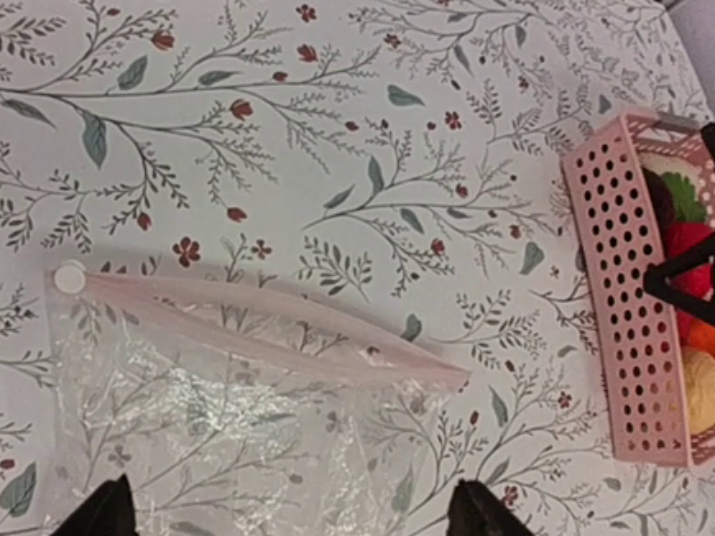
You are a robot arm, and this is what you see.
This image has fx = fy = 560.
(1) What's the depth of point (378, 344) in this frame? Give it in centimeters. Use a full sentence.
Solution: The z-distance from the camera to point (378, 344) is 35.1 cm.
(2) Could you figure out which of point (207, 466) and point (633, 482) is farther away? Use a full sentence.
Solution: Of point (207, 466) and point (633, 482), the one with the larger depth is point (633, 482).
(3) In this image, is point (691, 304) over 20 cm away from the camera?
Solution: yes
